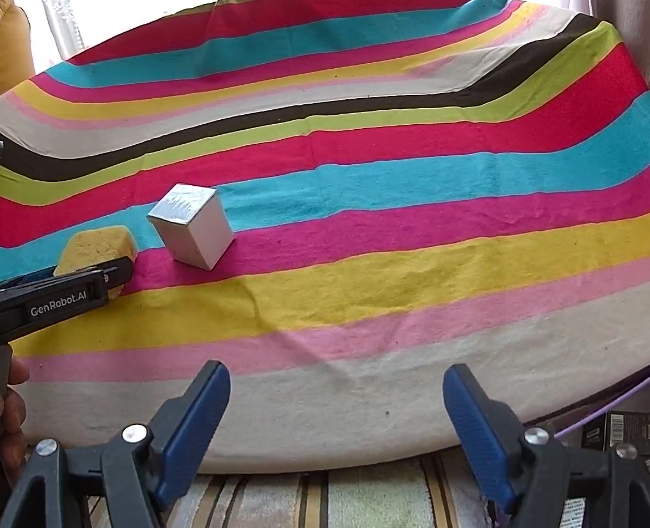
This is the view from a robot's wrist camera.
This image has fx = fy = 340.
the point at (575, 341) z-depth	16 cm.
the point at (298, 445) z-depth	15 cm.
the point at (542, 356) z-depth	16 cm.
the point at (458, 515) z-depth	13 cm.
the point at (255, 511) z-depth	13 cm.
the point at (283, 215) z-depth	25 cm.
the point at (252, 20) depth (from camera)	45 cm.
